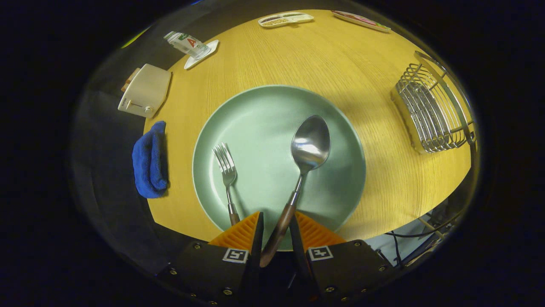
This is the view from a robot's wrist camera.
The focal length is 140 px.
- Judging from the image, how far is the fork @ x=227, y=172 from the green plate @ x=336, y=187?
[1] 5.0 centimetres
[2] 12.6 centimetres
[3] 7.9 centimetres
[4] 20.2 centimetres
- 2
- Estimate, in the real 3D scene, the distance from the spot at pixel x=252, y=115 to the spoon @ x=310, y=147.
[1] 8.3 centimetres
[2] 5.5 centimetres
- 1
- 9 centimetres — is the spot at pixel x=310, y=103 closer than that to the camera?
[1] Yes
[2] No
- 2
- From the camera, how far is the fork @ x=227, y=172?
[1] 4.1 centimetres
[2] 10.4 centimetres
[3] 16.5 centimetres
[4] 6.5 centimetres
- 3
